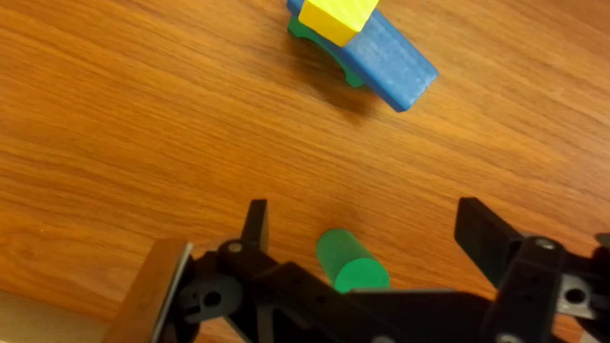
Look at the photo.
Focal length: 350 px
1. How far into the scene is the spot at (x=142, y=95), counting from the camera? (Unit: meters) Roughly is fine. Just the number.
0.23
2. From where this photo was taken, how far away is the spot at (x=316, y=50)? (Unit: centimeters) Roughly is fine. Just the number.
24
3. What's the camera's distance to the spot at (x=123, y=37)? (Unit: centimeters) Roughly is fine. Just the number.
22
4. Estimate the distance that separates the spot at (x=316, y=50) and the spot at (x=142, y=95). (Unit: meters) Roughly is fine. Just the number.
0.12
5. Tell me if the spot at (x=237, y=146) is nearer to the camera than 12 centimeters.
no
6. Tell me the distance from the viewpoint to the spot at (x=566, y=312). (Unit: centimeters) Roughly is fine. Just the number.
12
